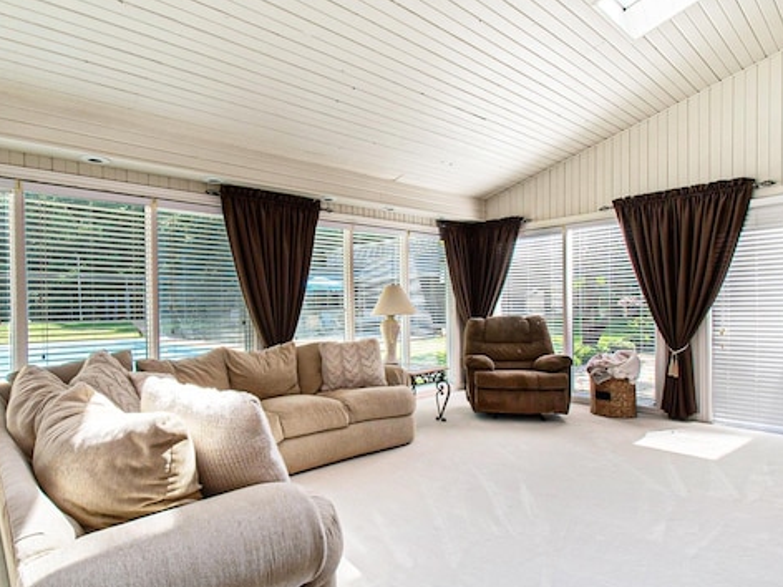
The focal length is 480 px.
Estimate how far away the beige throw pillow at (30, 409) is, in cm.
198.2
